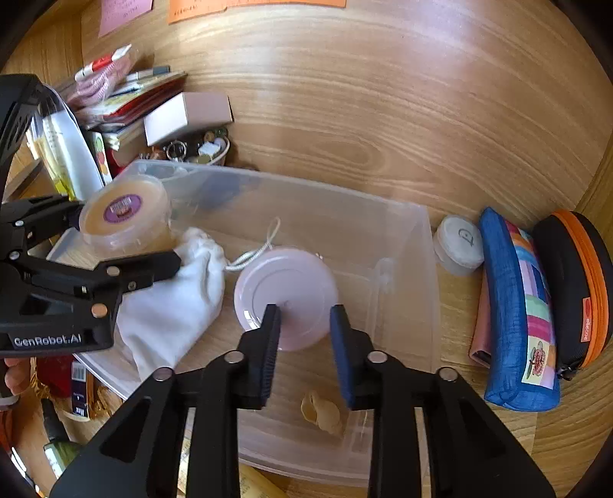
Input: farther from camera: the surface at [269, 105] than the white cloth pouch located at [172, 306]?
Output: yes
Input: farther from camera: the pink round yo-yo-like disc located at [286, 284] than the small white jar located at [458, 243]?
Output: no
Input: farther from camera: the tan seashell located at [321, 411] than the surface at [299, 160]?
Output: no
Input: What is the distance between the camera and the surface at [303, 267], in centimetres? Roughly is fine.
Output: 13cm
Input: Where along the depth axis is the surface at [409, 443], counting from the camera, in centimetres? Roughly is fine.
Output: 4cm
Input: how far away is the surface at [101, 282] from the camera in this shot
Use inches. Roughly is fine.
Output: 3in
